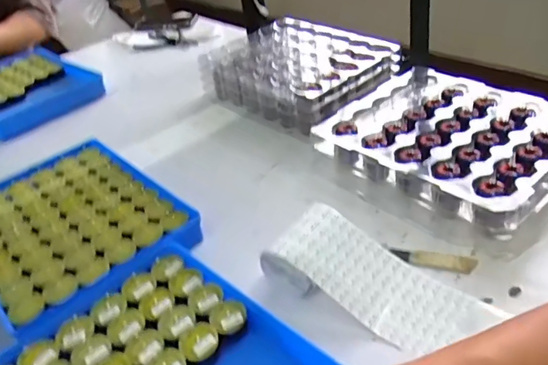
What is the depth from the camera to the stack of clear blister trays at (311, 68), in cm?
93.0
